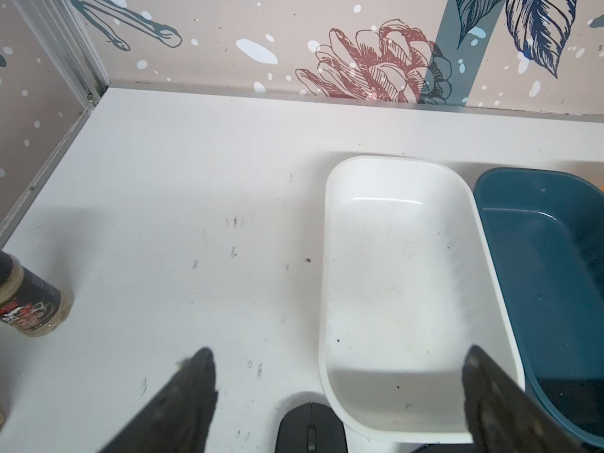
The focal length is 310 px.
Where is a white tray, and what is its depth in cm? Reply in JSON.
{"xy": [411, 293], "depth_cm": 33.3}
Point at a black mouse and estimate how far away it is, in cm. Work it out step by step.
Pixel: (310, 444)
Opposite edges: (277, 434), (344, 434)
Size in pixels = 344 - 277 = 67 px
Physical size ~ 5.3 cm
Distance from the camera = focal length * physical size / size in pixels = 310 * 5.3 / 67 = 24.5 cm
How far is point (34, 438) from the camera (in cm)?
24.5
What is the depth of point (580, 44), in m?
0.493
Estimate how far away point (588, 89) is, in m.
0.551
